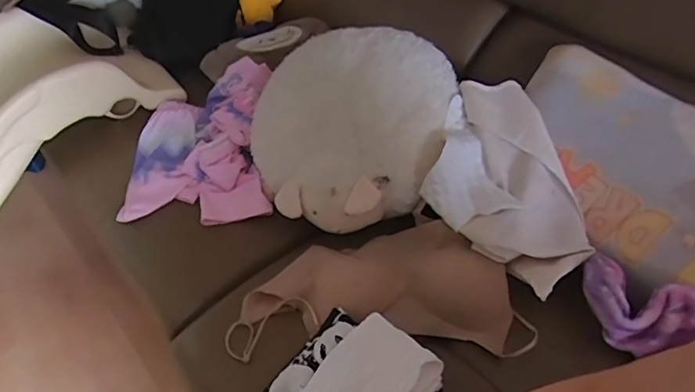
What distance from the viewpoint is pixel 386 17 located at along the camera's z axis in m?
1.34

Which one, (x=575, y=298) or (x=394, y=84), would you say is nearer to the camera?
(x=575, y=298)

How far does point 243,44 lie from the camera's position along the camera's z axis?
1.05 metres

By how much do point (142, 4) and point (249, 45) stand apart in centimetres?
33.9

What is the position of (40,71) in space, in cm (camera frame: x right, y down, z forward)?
(-65.0, -26.3, 108.7)

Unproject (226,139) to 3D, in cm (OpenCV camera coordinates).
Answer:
(-20.3, -9.5, 86.0)

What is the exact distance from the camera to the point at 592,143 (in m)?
0.70

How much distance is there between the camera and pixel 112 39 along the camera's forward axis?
109.3cm

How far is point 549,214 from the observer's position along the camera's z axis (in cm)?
67.0

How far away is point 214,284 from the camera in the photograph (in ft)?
2.62

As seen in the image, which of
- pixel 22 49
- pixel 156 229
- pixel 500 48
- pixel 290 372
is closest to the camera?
pixel 290 372

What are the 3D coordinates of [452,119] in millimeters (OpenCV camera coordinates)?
(155, -113, 758)

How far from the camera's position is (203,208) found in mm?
842

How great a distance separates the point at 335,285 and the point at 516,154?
30.7cm

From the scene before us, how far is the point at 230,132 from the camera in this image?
2.936ft

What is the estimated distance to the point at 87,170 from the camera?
110.8 cm

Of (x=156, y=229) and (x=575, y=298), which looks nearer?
(x=575, y=298)

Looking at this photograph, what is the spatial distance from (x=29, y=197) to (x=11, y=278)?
0.31 metres

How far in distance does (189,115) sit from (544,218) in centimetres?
65.4

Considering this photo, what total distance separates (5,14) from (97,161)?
36.8 centimetres

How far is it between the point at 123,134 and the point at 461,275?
80.7 centimetres

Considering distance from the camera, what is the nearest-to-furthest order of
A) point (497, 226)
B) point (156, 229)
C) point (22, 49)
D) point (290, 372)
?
1. point (290, 372)
2. point (497, 226)
3. point (156, 229)
4. point (22, 49)

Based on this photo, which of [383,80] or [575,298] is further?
[383,80]
